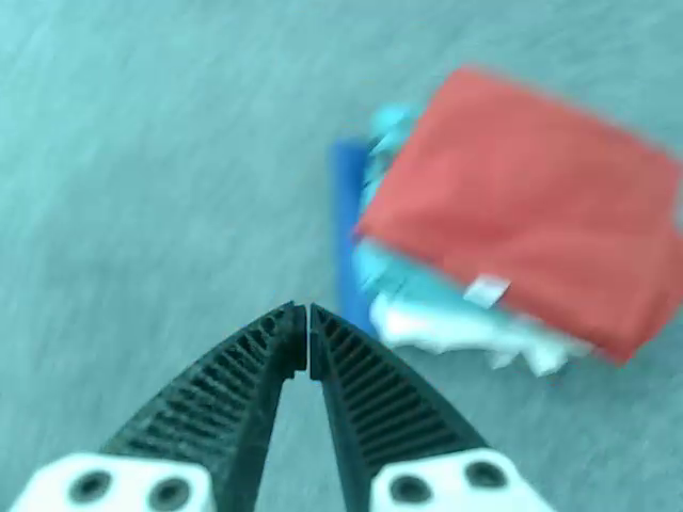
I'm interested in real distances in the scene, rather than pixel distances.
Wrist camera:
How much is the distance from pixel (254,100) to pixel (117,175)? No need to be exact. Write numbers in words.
Eleven centimetres.
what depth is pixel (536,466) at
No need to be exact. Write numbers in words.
Thirty-two centimetres.
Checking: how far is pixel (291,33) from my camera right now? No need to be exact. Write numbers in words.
Thirty-seven centimetres.
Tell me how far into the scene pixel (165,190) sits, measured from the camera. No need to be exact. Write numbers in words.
Thirty-four centimetres.
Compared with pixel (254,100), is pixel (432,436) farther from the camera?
No.
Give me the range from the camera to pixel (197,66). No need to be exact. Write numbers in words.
Thirty-six centimetres.
